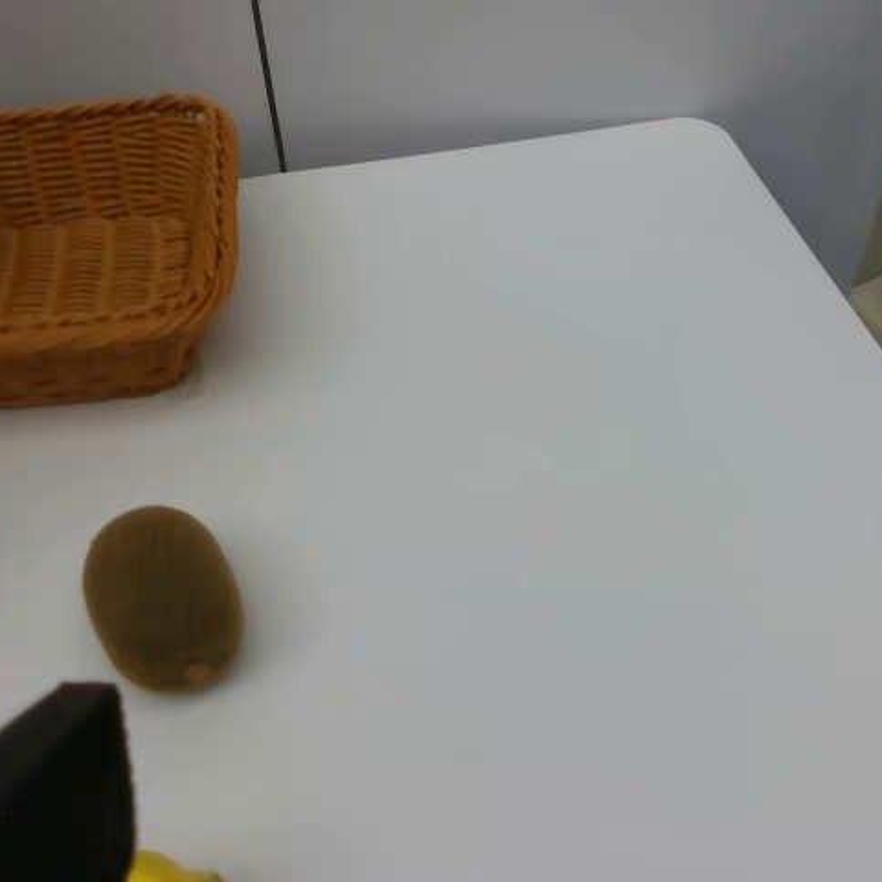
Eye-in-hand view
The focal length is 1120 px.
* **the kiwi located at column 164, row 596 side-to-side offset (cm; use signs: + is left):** 10.8
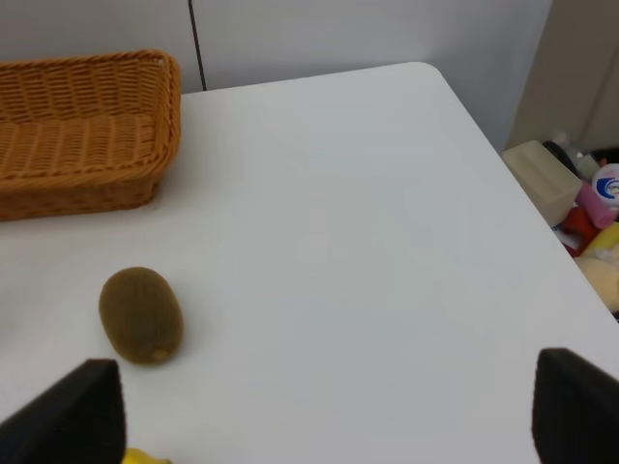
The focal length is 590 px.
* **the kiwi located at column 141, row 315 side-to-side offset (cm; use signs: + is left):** 10.8
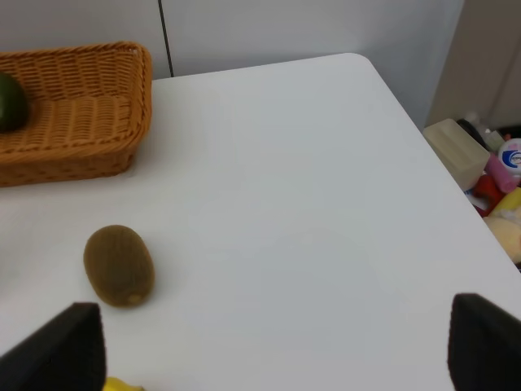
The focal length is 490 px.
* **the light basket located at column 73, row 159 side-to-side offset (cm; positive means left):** 17.2
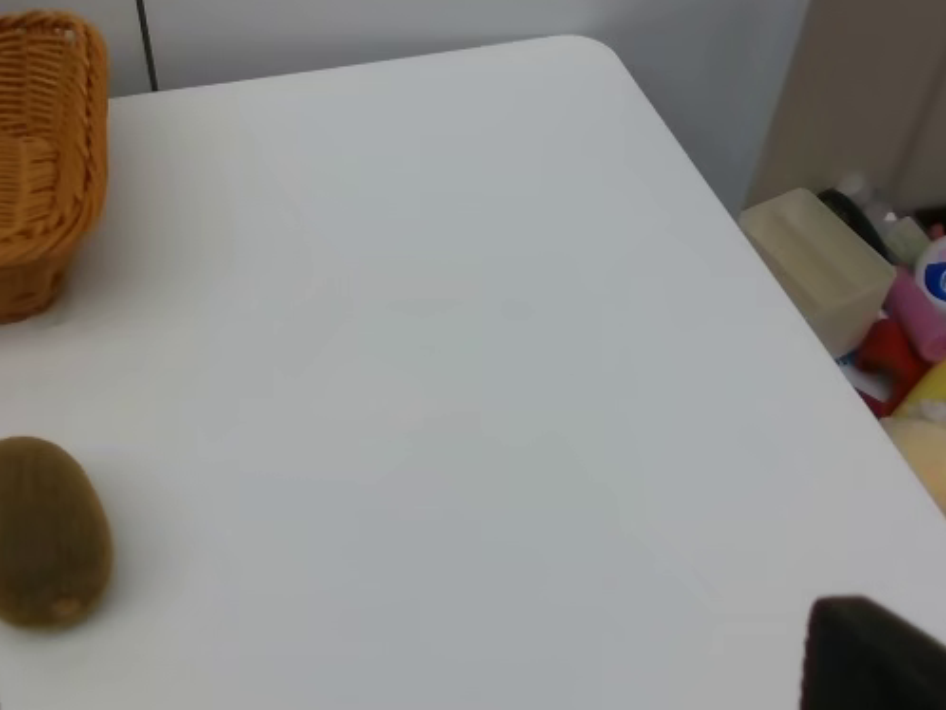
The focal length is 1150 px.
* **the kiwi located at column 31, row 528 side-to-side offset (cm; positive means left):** 10.8
